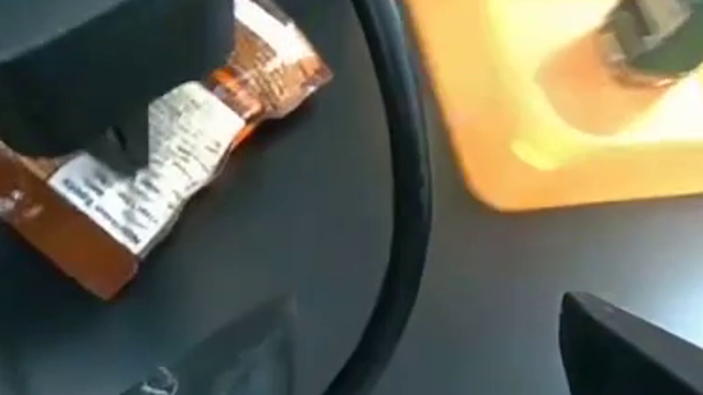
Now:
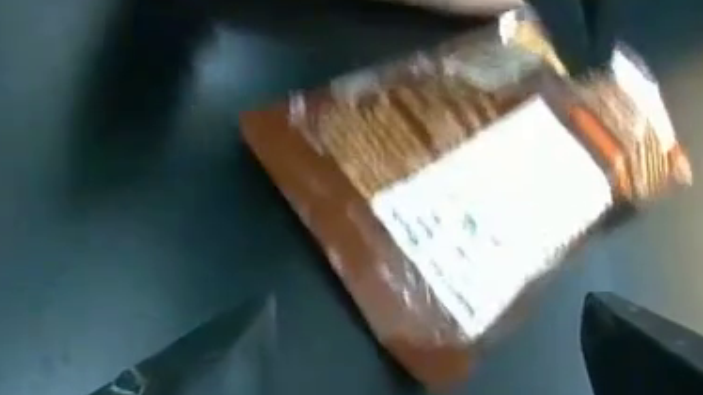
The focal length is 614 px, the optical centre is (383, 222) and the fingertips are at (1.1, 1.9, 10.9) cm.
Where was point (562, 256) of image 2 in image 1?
[213, 175]
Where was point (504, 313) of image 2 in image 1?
[162, 228]
